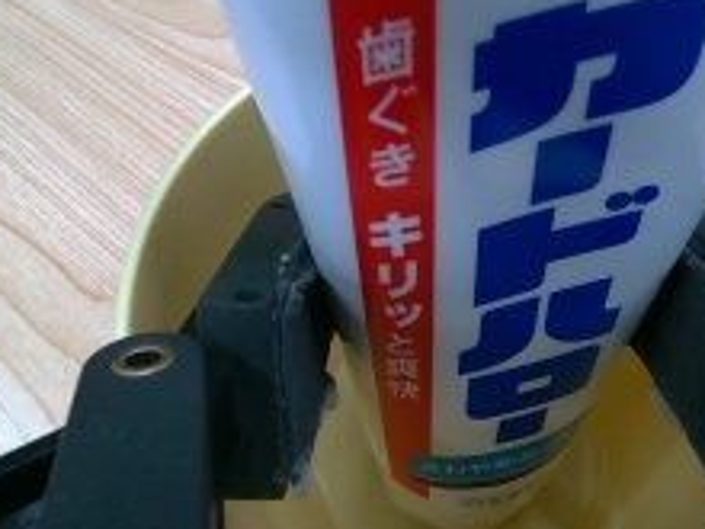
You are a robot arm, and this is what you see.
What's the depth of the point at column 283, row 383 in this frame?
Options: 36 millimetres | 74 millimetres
74 millimetres
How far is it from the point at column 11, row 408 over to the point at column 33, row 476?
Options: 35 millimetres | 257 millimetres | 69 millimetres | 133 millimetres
133 millimetres
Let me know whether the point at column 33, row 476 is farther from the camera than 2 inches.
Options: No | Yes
Yes
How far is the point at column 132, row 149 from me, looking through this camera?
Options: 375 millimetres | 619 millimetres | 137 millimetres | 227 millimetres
227 millimetres
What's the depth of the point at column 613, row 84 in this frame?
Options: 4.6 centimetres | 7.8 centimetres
4.6 centimetres
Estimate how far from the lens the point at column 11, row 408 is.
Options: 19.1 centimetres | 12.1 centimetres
19.1 centimetres
